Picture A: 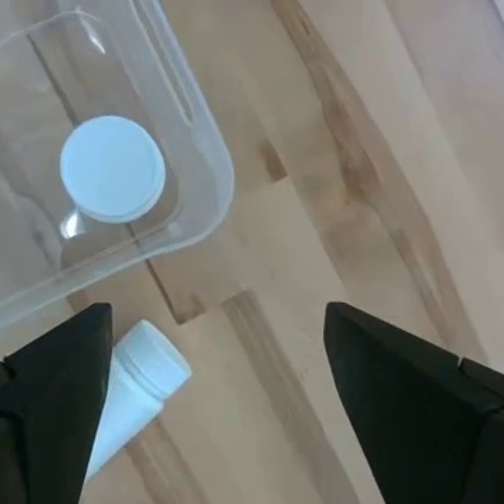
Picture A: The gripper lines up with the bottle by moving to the left.
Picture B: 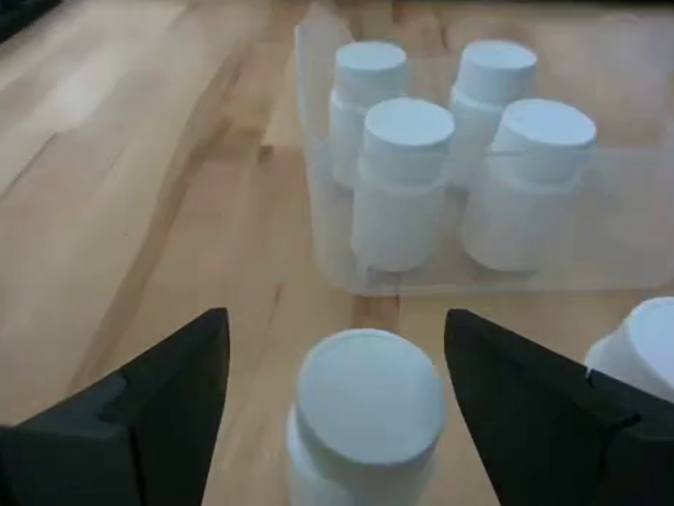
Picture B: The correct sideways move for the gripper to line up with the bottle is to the right.
